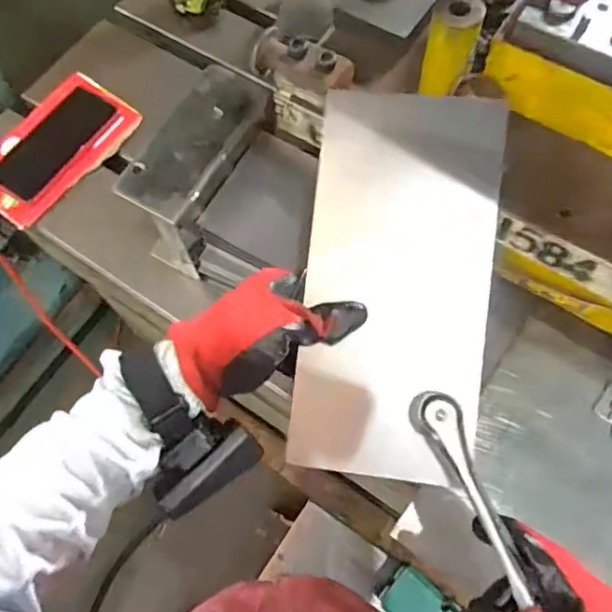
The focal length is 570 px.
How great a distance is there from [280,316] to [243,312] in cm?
2.3

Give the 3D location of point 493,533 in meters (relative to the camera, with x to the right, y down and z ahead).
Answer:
(0.107, 0.131, 0.329)

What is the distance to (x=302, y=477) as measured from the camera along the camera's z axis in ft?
4.20

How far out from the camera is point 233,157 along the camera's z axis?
54.5 centimetres

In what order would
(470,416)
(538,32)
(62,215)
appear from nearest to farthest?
(470,416) → (538,32) → (62,215)

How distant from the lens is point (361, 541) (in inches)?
50.12

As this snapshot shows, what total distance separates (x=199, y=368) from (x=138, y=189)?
250 mm

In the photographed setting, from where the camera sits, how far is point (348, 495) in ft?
4.17

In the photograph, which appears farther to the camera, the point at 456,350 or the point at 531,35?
the point at 531,35

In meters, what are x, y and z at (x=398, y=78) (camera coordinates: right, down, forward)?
(0.088, -0.216, 0.544)

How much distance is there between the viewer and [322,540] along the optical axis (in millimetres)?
1283

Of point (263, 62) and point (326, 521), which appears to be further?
point (326, 521)

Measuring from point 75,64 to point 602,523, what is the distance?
2.608 feet

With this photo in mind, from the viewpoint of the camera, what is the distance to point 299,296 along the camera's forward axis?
38.2 cm

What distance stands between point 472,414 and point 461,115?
0.647ft

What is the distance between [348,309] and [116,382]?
0.15 meters

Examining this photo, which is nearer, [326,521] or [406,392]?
[406,392]

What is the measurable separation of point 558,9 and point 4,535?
0.53 m

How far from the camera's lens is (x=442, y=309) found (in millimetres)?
378

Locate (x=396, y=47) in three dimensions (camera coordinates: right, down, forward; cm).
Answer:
(8.7, -25.1, 55.4)

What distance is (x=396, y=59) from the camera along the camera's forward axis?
0.55 m

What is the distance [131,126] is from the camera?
0.71m

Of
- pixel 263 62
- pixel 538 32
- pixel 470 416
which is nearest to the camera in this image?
pixel 470 416
